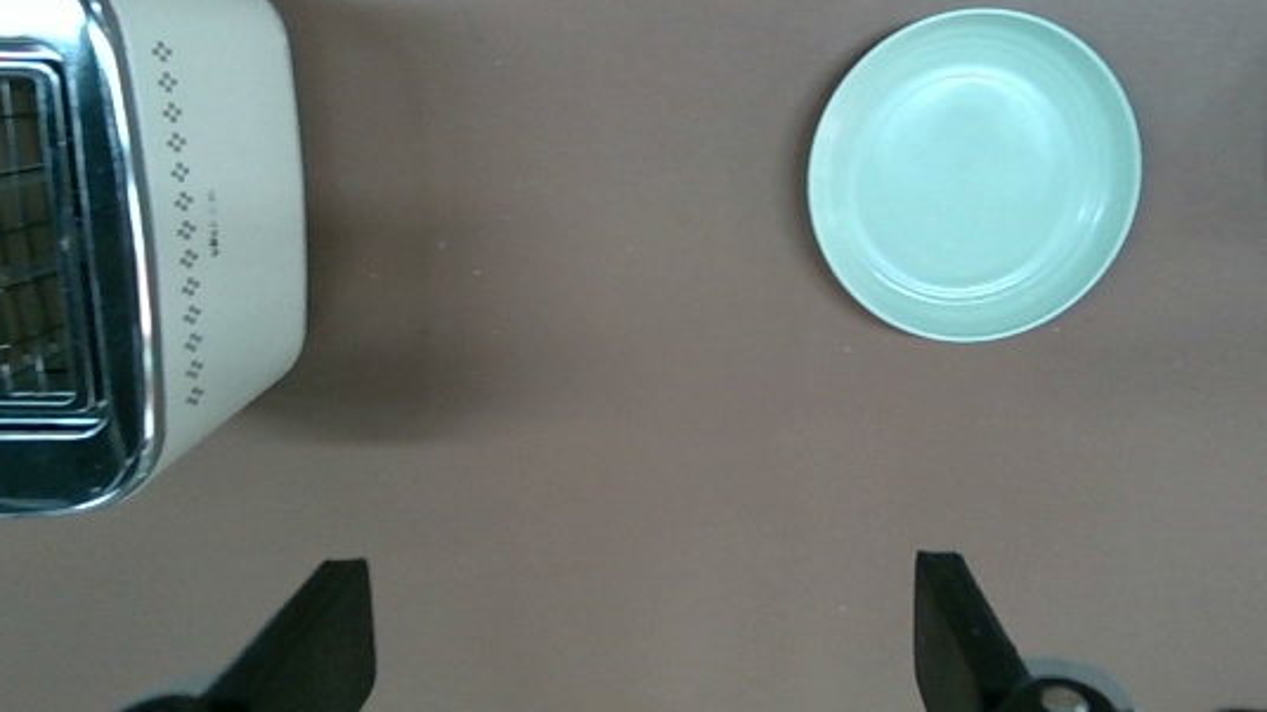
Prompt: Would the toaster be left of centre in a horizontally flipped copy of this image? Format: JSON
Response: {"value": "no"}

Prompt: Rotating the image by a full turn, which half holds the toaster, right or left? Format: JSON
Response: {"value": "left"}

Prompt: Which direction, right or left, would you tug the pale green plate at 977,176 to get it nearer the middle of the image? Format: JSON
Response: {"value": "left"}

